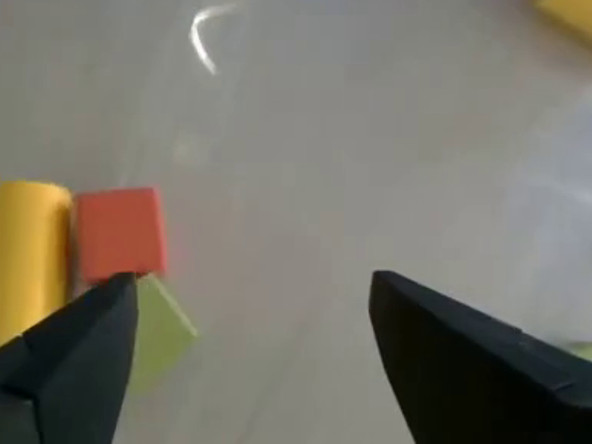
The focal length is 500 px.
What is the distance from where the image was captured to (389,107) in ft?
0.772

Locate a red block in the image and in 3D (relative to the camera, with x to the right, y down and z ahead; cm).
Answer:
(118, 231), at (-5.8, 0.3, 15.7)

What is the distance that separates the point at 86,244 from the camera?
0.506 ft

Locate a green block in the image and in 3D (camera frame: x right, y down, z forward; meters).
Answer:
(162, 325), at (-0.043, 0.033, 0.156)

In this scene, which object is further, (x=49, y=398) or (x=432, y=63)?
(x=432, y=63)

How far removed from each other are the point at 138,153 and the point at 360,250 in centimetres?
10.1

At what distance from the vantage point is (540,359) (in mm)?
72

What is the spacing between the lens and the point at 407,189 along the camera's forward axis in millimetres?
229

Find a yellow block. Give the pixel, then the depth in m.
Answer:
(23, 267), 0.149 m

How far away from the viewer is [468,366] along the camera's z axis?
0.077 metres

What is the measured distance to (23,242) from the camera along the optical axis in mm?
150

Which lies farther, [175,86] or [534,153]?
[534,153]

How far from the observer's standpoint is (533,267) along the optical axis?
240 mm

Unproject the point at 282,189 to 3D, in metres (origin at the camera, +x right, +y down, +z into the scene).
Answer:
(-0.006, -0.014, 0.211)

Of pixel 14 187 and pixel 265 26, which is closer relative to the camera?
pixel 14 187

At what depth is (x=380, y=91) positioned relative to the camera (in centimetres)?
23.6

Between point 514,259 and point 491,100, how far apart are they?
7.7 cm

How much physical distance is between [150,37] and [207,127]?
4.7 centimetres

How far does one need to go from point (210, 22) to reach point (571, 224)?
0.190 m

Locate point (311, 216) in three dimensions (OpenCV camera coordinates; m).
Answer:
(0.006, -0.002, 0.212)
